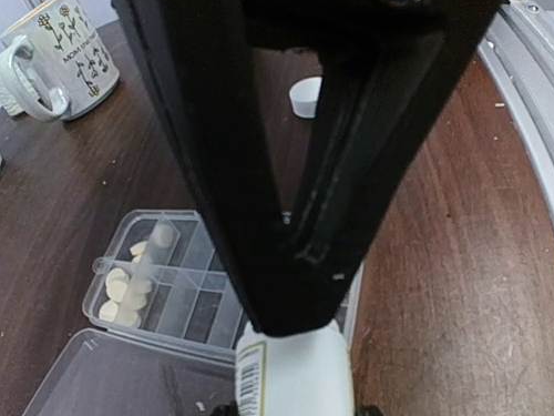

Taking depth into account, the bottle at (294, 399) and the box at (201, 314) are 9.1 centimetres apart.
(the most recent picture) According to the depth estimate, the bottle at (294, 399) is 7.8 centimetres from the camera.
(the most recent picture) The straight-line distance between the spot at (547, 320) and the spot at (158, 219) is 19.9 centimetres.
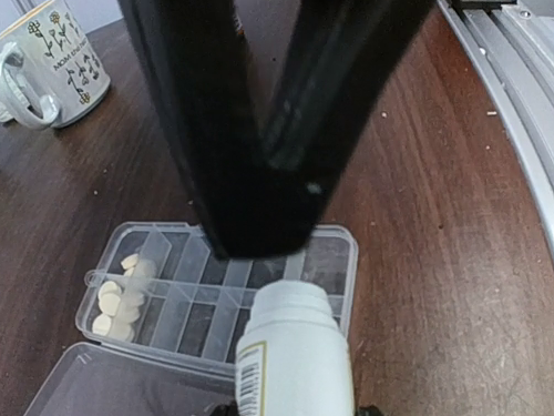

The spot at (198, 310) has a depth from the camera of 16.5 centimetres.
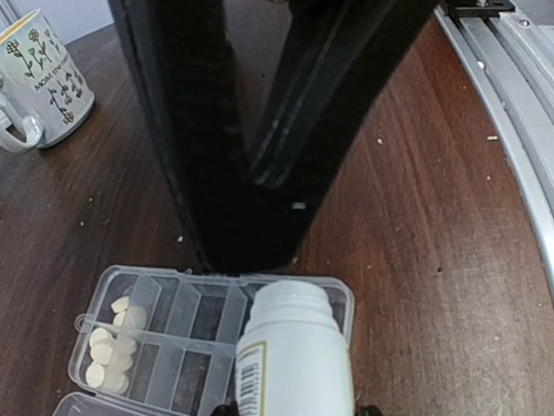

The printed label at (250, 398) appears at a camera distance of 8.1 centimetres.
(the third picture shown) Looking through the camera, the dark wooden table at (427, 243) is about 16.3 centimetres away.
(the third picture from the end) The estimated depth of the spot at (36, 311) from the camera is 19.5 centimetres.
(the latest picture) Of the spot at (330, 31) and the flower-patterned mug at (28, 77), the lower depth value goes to the spot at (330, 31).
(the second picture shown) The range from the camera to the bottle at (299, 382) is 8.1 centimetres.
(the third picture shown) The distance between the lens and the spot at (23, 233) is 25.6 centimetres.
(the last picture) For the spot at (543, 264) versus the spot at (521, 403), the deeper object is the spot at (543, 264).
